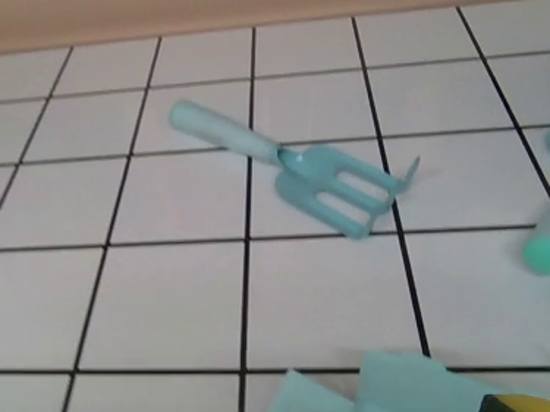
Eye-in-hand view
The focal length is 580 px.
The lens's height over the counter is 0.291m.
